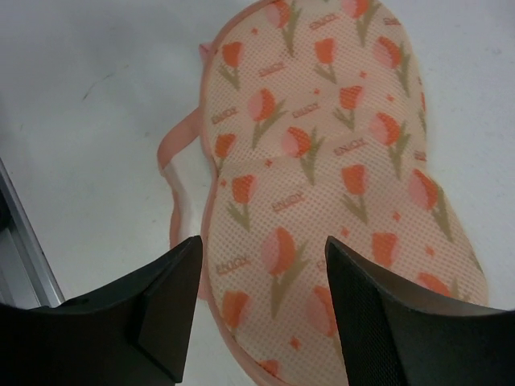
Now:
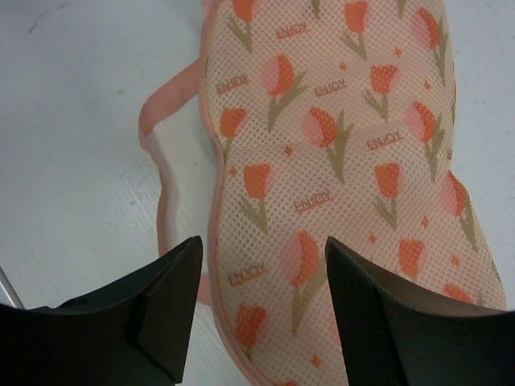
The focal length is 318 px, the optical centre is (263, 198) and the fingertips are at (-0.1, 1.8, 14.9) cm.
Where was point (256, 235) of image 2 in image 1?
[240, 232]
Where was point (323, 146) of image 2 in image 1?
[297, 157]
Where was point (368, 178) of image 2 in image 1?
[335, 179]
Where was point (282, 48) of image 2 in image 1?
[264, 83]
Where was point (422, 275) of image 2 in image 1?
[396, 264]
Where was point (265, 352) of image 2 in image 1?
[247, 333]
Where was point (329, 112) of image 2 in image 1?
[304, 129]
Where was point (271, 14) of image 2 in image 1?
[254, 58]
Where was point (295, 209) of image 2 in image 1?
[273, 209]
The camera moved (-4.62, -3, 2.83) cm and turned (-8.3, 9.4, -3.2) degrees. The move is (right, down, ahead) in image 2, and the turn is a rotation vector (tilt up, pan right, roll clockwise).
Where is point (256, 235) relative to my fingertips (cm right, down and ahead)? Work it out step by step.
In image 1: (240, 232)
Lens distortion: small
With the camera's turn undone = (240, 232) rotated by (8.3, -9.4, 3.2) degrees = (186, 183)
Shift in x = 186 - 256 = -70 px
Pixels from centre = 186 - 263 = -77 px
Depth = (focal length * move right - pixels from centre * move ahead) / shift = (318 * (-4.62) - (-77) * 2.83) / (-70) = (-1469.16 - (-217.91)) / (-70) = -1251.25 / (-70) = 17.9 cm
Right of the camera = (x - centre x) * depth / focal length = (256 - 263) * 17.9 / 318 = -0.4 cm
Down from the camera = (y - centre y) * depth / focal length = (235 - 198) * 17.9 / 318 = 2.1 cm
From the fingertips = (right, down, depth) - fingertips = (-0.4, 2.1, 17.9) - (-0.1, 1.8, 14.9) = (-0.3, 0.3, 3.0) cm
Between the fingers? no
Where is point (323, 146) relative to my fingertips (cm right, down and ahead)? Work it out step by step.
In image 1: (297, 157)
Lens distortion: small
With the camera's turn undone = (297, 157) rotated by (8.3, -9.4, 3.2) degrees = (248, 110)
Shift in x = 248 - 323 = -75 px
Pixels from centre = 248 - 263 = -15 px
Depth = (focal length * move right - pixels from centre * move ahead) / shift = (318 * (-4.62) - (-15) * 2.83) / (-75) = (-1469.16 - (-42.45)) / (-75) = -1426.71 / (-75) = 19.0 cm
Right of the camera = (x - centre x) * depth / focal length = (323 - 263) * 19.0 / 318 = 3.6 cm
Down from the camera = (y - centre y) * depth / focal length = (146 - 198) * 19.0 / 318 = -3.1 cm
From the fingertips = (right, down, depth) - fingertips = (3.6, -3.1, 19.0) - (-0.1, 1.8, 14.9) = (3.7, -4.9, 4.1) cm
Between the fingers? no
